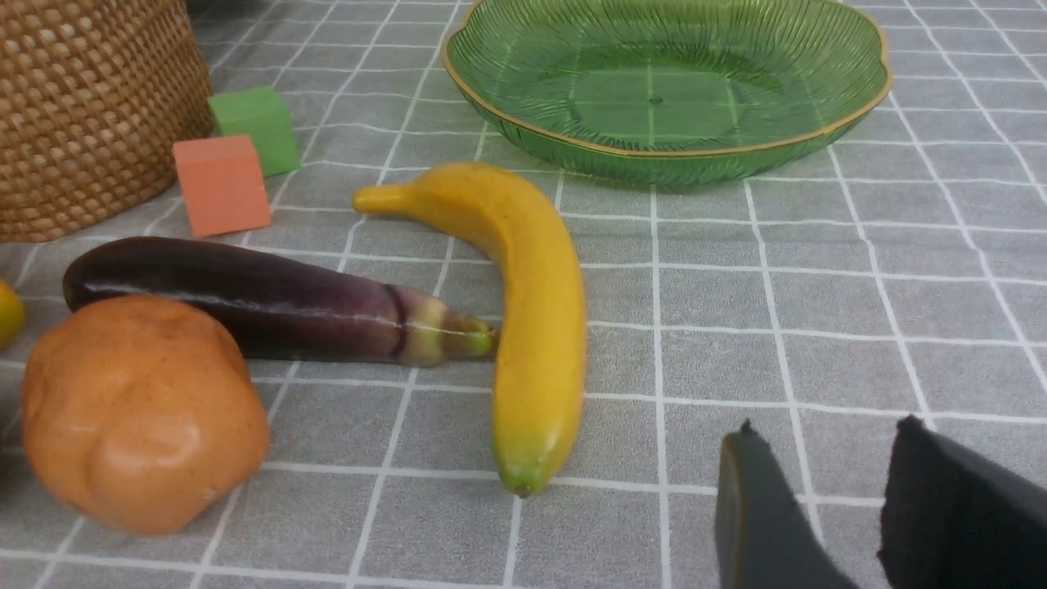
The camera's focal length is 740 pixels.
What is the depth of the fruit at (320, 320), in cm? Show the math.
Physical size ≈ 15.2 cm
Opposite edges: (74, 260), (472, 358)
Size in pixels = √((472 - 74)² + (358 - 260)²) = 410 px
Depth = focal length × physical size / size in pixels = 740 × 15.2 / 410 = 27.4 cm
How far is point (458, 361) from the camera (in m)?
0.300
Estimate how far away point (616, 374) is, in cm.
29.2
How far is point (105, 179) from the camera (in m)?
0.372
